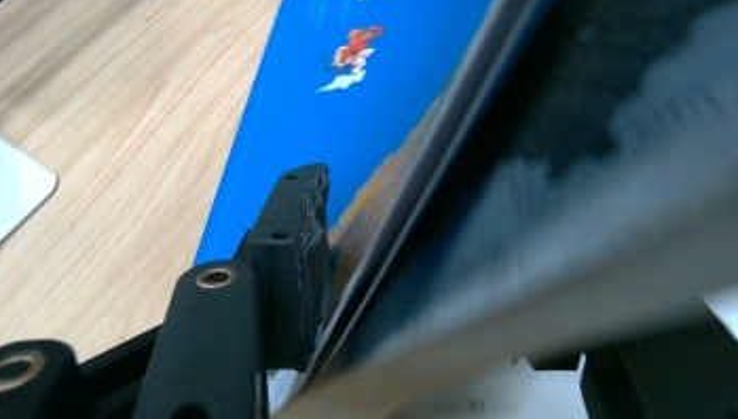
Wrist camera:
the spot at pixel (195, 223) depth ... 196 millimeters
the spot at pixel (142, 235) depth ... 199 millimeters
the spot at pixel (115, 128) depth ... 247 millimeters
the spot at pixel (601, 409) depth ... 71 millimeters
